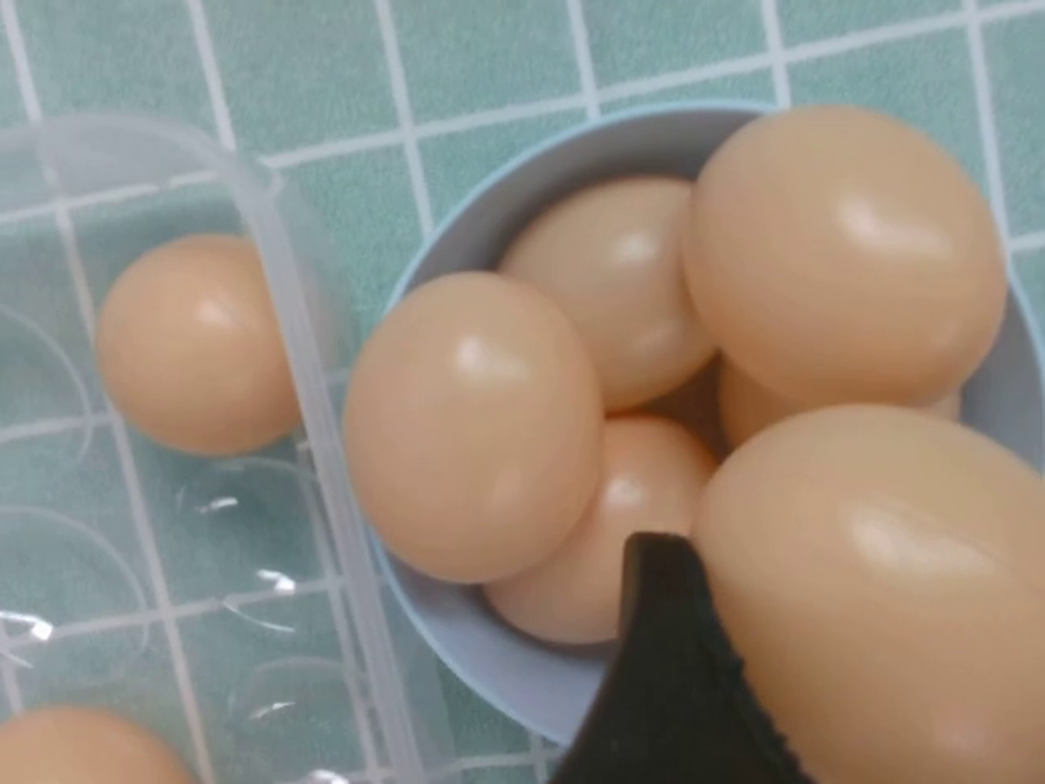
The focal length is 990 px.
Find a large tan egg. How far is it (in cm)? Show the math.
Position in the image: (474, 407)
Edge pixels: (473, 273), (473, 582)
Span in the image = 582 − 273 = 309 px
Real span ≈ 5.2 cm
Depth = focal length × real span / span in the image = 990 × 5.2 / 309 = 16.7 cm
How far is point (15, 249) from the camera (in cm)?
23.6
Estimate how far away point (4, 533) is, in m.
0.24
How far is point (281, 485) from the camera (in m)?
0.24
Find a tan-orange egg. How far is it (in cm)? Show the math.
Position in the image: (193, 368)
Edge pixels: (162, 245), (216, 455)
Span in the image = √((216 − 162)² + (455 − 245)²) = 217 px
Real span ≈ 4.3 cm
Depth = focal length × real span / span in the image = 990 × 4.3 / 217 = 19.6 cm
